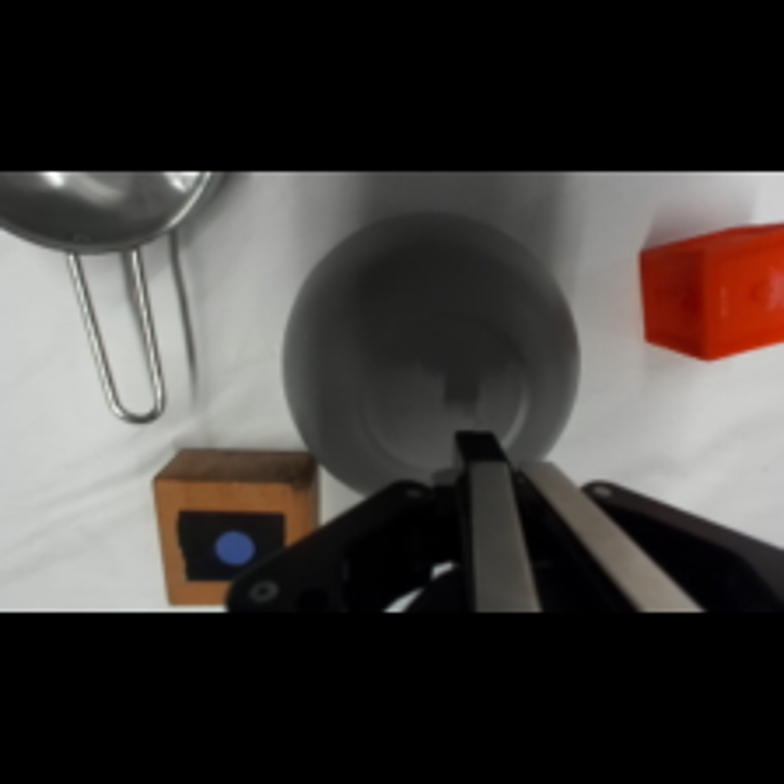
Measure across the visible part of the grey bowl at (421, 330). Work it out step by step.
Real size ≈ 15.7 cm
Edges: (283, 378), (571, 315)
Apparent size = sqrt((571 - 283)^2 + (378 - 315)^2) = 295 px
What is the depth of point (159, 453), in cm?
27.5
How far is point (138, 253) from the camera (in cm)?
19.8
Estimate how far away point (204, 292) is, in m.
0.248
